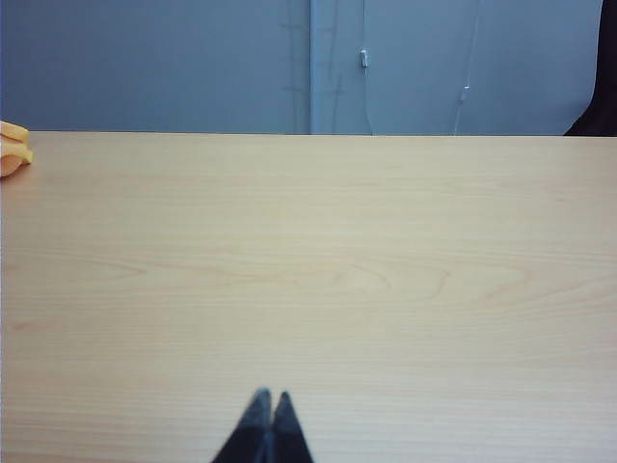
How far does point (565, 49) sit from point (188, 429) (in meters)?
2.130

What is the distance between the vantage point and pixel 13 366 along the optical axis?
11.78 inches

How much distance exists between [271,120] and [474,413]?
190.5 centimetres

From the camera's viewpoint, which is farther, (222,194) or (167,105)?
(167,105)

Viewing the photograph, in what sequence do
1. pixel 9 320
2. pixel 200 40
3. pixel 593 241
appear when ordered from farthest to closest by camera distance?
pixel 200 40 > pixel 593 241 > pixel 9 320

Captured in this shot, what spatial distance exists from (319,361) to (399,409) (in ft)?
0.204

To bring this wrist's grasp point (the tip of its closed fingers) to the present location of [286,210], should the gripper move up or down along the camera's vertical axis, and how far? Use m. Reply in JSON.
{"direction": "up", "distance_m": 0.063}

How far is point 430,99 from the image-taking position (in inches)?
77.62

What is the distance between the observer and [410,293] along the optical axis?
365mm

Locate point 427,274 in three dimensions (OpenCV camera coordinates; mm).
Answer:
(98, 37, 388)

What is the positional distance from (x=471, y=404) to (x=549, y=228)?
10.35 inches

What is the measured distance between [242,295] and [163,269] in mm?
86

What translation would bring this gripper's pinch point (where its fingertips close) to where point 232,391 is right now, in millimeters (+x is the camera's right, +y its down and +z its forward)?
(-44, 64, 186)

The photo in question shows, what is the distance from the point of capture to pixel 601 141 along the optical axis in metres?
0.693

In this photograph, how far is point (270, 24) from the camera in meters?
1.828

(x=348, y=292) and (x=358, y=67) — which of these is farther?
(x=358, y=67)

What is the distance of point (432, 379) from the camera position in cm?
28.8

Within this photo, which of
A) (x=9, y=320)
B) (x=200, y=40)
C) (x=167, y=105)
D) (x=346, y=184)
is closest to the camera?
(x=9, y=320)

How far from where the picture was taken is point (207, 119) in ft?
6.678

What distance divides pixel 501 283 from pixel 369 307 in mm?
121

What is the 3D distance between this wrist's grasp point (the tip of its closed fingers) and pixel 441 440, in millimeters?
194

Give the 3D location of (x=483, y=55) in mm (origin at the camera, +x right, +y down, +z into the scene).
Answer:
(708, -752, 1867)

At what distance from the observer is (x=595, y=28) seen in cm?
179.5

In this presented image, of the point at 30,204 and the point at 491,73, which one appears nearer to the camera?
the point at 30,204

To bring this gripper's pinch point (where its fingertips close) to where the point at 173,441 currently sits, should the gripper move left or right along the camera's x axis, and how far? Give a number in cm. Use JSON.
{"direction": "left", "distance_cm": 7.3}

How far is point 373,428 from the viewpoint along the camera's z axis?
0.846 ft

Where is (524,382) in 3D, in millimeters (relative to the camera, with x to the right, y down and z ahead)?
(136, 98, 287)
